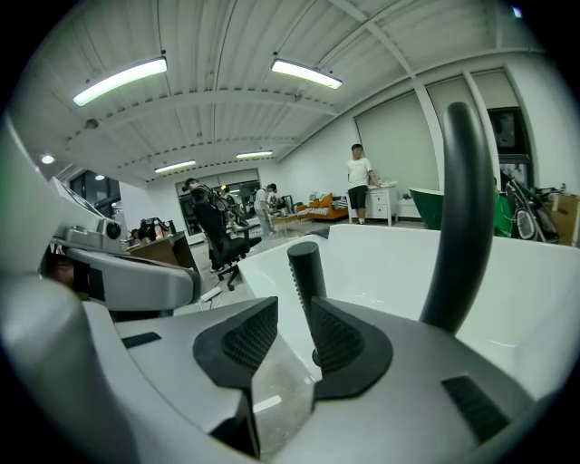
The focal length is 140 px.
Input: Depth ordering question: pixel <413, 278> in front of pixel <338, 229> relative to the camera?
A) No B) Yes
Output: B
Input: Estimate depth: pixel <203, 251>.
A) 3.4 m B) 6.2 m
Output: A
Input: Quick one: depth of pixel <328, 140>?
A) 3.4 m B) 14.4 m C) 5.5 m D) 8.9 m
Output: A
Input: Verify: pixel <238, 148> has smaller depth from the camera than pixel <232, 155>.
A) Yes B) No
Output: A
